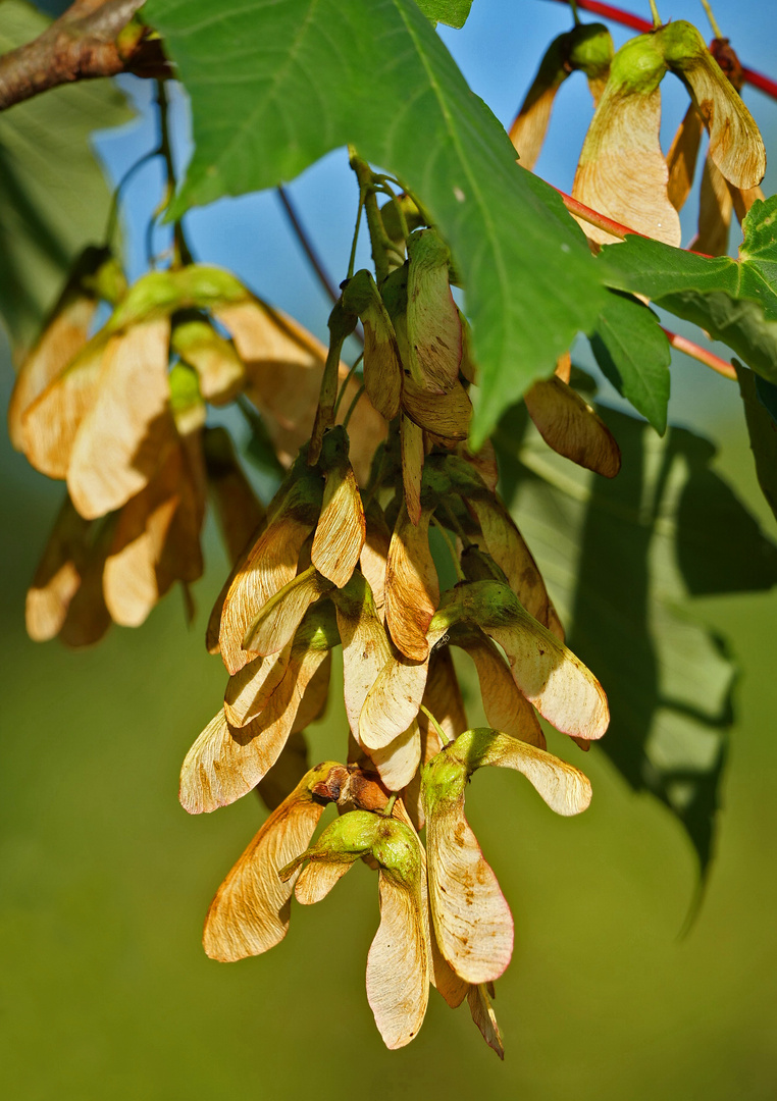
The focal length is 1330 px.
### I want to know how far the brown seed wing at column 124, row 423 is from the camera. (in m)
~0.261 m

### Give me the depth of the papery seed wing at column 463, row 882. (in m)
~0.176 m

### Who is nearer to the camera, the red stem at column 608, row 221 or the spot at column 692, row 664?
The red stem at column 608, row 221

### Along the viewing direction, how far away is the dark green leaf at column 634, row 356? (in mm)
~198 mm

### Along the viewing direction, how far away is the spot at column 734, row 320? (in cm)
~19.5 cm

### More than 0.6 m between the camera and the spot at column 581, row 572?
No

